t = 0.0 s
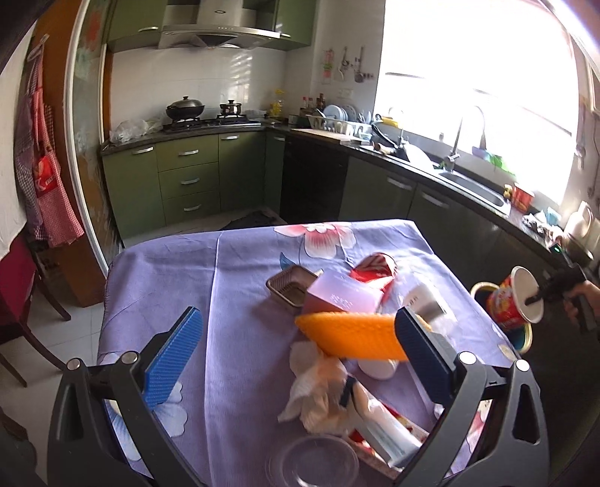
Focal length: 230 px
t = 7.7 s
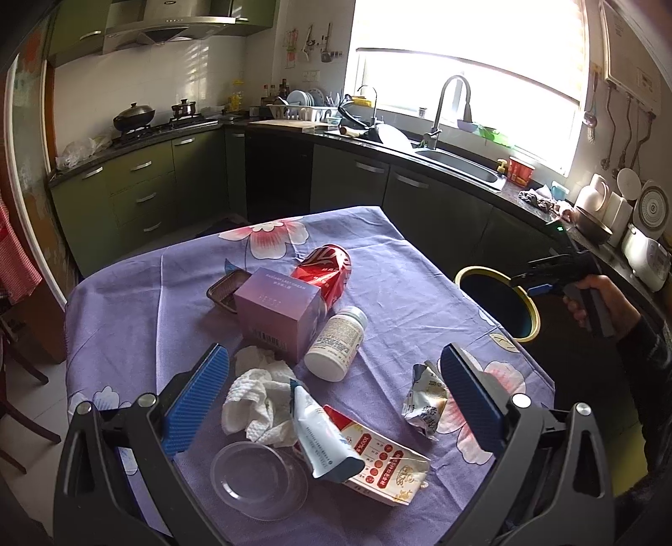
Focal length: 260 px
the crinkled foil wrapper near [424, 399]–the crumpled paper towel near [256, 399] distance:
6 inches
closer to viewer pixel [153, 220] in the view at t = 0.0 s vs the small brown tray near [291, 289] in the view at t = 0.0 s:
The small brown tray near [291, 289] in the view at t = 0.0 s
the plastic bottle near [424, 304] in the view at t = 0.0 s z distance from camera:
10 inches
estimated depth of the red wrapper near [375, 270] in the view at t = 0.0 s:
13 inches
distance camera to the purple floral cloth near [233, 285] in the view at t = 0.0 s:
13 inches
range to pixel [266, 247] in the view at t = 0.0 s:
16 inches
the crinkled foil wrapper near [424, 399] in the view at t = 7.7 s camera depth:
9 inches
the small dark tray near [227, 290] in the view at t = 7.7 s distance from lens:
14 inches
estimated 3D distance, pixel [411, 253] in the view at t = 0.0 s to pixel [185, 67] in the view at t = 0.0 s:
84 inches
